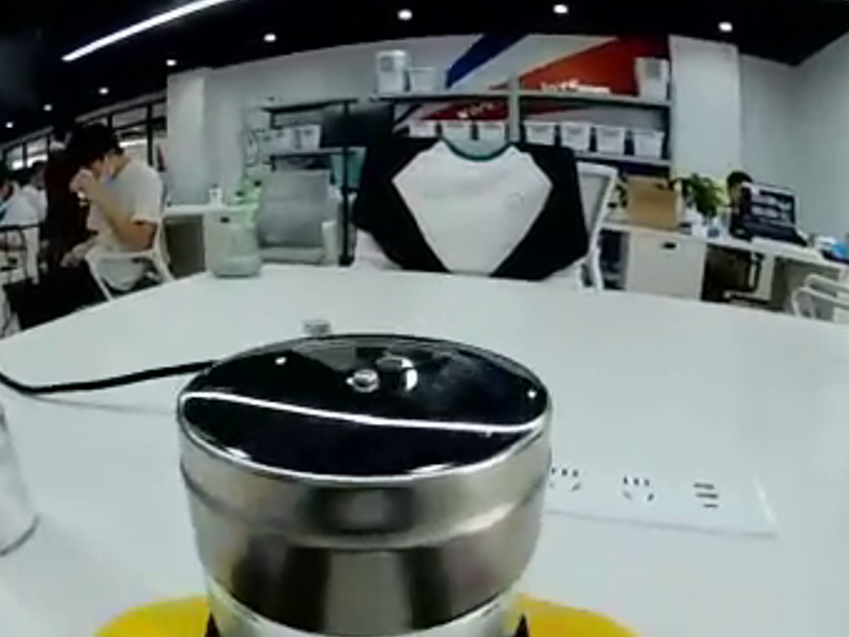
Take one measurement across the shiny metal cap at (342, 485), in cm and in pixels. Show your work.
Real size ~ 4.7 cm
Endpoints: (188, 485), (543, 485)
Apparent size = 543 - 188 = 355 px
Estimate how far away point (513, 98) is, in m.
4.025
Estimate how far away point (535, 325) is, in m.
0.556
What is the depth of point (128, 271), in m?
1.958
